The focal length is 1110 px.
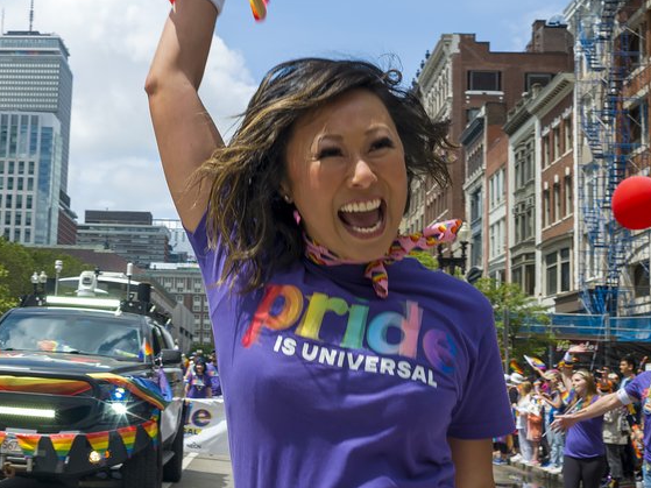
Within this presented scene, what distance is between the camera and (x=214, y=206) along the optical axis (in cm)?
230

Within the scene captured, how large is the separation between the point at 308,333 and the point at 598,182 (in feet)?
157

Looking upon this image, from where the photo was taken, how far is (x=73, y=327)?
1146cm

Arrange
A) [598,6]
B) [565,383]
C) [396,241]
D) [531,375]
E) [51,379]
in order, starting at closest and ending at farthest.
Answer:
[396,241] < [51,379] < [565,383] < [531,375] < [598,6]

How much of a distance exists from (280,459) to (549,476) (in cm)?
1981

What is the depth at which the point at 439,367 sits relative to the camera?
214 cm

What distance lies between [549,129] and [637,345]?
56.3ft

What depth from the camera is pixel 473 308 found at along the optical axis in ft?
7.38

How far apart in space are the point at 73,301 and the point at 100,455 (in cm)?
583

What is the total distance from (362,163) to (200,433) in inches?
218

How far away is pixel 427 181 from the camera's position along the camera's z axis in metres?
2.62

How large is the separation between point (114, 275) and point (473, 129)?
5035 centimetres

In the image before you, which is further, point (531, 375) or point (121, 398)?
point (531, 375)

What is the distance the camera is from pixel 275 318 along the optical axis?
85.6 inches

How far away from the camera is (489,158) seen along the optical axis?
70385mm

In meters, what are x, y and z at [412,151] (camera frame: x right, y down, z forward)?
(0.19, -0.21, 2.50)

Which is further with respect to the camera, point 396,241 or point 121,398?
point 121,398

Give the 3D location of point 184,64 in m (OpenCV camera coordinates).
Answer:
(-0.30, -0.39, 2.37)

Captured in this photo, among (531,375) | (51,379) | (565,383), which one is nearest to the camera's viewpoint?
(51,379)

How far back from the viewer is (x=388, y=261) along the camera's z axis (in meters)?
2.25

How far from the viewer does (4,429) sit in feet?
31.6

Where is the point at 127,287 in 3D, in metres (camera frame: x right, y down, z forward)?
(-3.89, 0.85, 21.60)

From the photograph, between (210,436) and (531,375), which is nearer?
(210,436)
